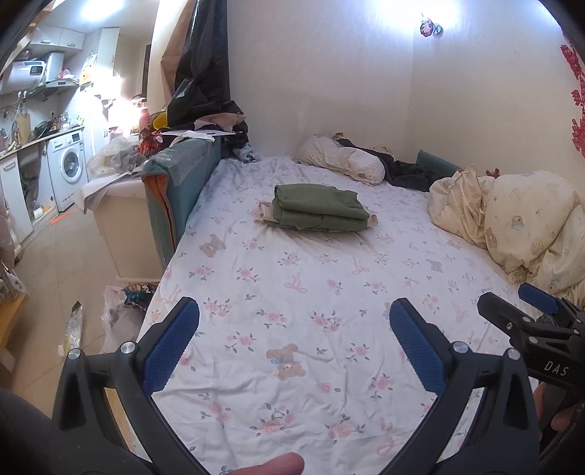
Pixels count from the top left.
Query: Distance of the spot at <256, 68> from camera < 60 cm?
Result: No.
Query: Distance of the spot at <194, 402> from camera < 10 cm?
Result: No.
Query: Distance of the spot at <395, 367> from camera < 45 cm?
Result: Yes.
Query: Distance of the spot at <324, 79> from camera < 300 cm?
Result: Yes.
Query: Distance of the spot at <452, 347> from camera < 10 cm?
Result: Yes.
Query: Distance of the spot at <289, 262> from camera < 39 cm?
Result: No.
